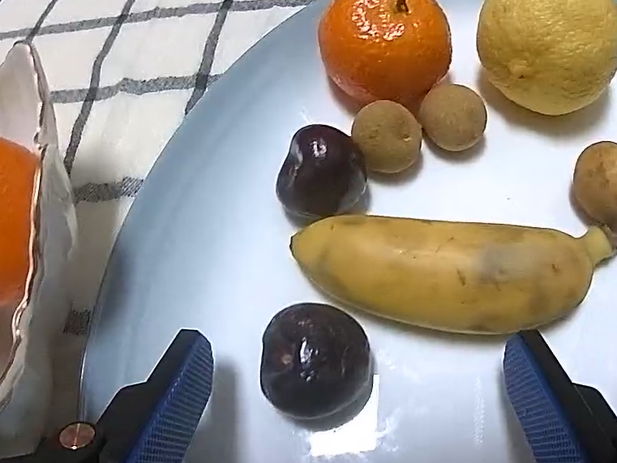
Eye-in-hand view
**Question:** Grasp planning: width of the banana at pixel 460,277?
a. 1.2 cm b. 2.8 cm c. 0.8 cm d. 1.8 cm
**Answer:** b

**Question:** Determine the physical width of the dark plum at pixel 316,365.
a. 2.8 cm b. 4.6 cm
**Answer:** a

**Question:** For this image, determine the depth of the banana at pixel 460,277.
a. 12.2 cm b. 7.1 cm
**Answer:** a

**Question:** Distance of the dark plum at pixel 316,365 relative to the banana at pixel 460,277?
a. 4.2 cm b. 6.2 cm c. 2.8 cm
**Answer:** a

